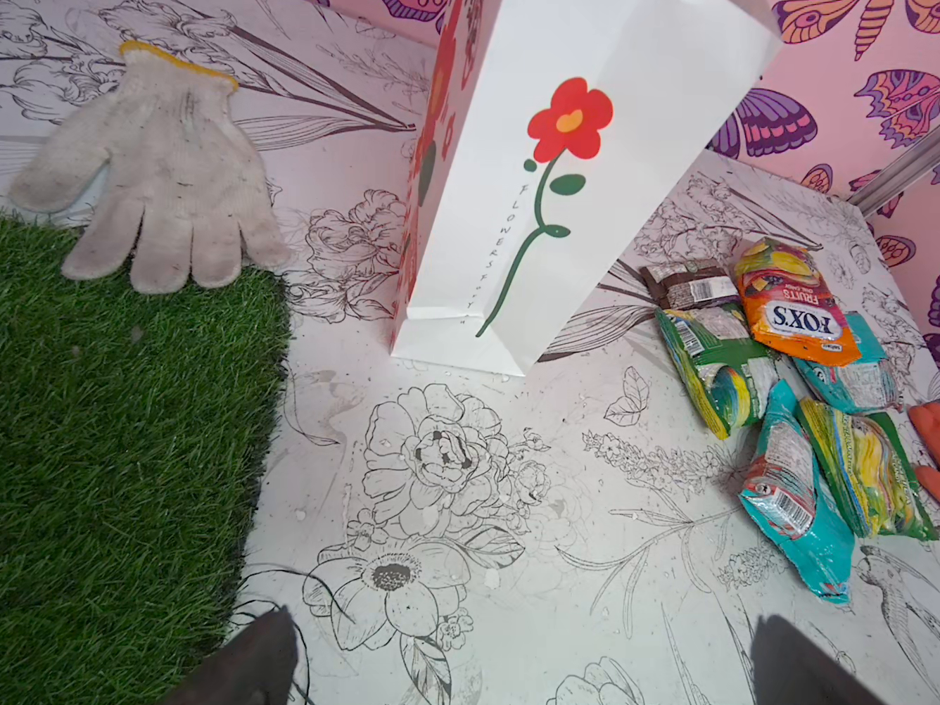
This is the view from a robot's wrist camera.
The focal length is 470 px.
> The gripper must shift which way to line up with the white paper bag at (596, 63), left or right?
right
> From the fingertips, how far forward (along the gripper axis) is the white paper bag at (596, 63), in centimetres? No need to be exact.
16 centimetres
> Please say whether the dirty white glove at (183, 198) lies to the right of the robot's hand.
no
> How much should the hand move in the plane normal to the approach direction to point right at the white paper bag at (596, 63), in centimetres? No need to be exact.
3 centimetres to the right; 11 centimetres up
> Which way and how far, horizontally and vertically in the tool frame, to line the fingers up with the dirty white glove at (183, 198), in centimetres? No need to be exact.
23 centimetres to the left; 4 centimetres up
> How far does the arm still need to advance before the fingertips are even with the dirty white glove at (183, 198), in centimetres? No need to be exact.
29 centimetres
